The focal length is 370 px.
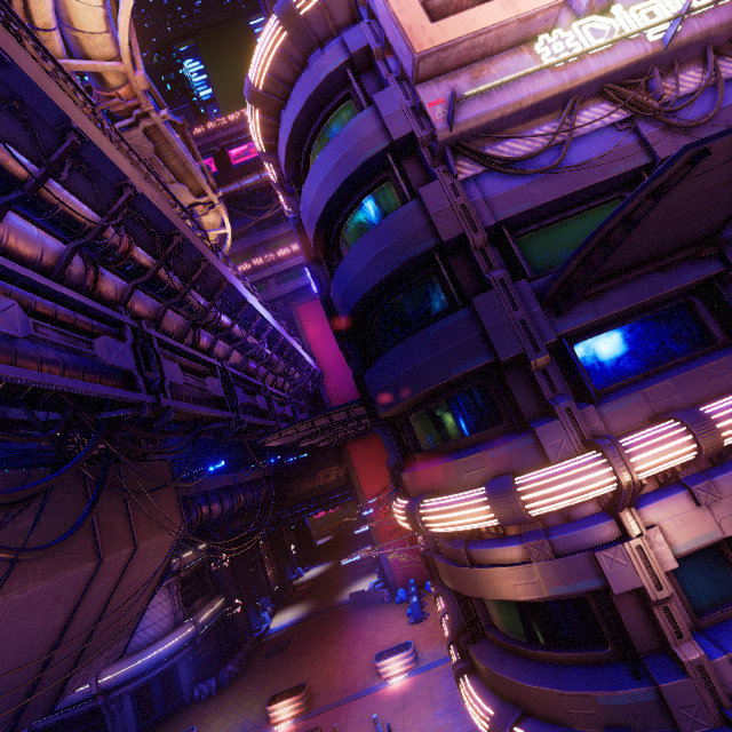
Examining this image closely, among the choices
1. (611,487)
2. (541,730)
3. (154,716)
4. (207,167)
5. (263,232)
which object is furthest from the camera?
(263,232)

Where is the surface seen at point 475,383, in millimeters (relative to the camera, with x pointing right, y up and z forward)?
(2530, -411, 8477)

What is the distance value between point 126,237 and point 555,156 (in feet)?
35.3

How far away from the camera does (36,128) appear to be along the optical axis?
679 cm

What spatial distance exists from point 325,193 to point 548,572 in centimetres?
1059

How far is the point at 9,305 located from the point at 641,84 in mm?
13600

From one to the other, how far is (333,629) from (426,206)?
30.2 m

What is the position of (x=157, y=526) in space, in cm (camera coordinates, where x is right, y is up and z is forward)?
(-731, -563, 1281)

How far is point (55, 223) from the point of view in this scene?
764 cm

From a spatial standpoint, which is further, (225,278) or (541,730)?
(225,278)

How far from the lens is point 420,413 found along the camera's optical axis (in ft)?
32.4

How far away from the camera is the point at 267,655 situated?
2708 cm

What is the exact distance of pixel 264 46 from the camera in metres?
10.6

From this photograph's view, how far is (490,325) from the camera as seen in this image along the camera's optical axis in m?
7.85

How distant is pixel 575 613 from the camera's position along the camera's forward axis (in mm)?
7590

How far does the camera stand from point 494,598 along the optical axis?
7898 millimetres

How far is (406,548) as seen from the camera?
13.3 m

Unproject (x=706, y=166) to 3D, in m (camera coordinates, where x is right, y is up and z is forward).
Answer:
(4.30, 2.52, 4.62)

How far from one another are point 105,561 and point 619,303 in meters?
14.8

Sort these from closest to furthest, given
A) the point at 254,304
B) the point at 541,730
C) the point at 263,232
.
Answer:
1. the point at 541,730
2. the point at 254,304
3. the point at 263,232

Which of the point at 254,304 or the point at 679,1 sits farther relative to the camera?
the point at 254,304

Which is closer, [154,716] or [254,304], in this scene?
[254,304]

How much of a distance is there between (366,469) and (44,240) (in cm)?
2623
